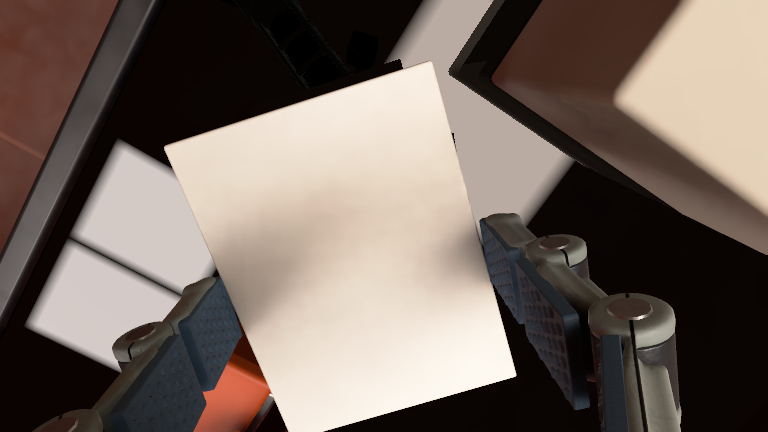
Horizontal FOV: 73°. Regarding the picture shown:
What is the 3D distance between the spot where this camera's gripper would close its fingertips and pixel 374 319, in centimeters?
2.1

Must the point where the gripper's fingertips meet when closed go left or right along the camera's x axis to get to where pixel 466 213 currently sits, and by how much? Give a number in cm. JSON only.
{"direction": "right", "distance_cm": 3.7}

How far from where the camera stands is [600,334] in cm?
10.2

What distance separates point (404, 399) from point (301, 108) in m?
0.11

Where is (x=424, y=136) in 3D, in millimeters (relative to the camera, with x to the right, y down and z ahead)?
(13, -26, 167)

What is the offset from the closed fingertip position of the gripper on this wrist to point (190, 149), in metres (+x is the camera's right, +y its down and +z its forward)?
(-0.053, -0.048, -0.002)

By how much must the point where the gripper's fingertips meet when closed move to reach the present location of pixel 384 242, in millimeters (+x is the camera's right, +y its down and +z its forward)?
(9, -18, 9)

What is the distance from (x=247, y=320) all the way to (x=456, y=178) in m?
0.09

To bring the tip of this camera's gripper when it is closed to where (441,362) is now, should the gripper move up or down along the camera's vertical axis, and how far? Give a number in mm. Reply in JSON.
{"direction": "down", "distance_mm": 28}

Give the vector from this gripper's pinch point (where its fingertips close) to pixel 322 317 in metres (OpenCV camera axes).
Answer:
(-0.013, 0.010, 0.017)

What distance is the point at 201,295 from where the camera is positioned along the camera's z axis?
0.546 feet

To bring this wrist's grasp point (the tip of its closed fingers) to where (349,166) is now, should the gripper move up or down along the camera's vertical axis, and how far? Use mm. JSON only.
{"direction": "up", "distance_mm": 43}

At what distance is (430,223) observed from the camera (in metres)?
0.18

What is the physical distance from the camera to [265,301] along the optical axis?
0.18 meters

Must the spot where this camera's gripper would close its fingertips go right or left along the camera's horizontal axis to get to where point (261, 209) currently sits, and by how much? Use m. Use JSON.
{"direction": "left", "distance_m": 0.032}

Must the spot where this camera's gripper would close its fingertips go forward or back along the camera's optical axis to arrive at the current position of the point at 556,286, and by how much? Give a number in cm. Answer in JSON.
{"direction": "back", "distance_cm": 4.6}

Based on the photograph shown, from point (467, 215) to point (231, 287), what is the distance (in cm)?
8.5

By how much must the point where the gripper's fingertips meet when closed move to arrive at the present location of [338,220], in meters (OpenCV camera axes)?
(-0.007, -0.025, 0.006)

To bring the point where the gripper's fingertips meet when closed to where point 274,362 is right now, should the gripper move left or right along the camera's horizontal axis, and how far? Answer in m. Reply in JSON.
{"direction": "left", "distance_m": 0.031}

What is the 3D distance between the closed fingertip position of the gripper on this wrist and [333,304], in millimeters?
18
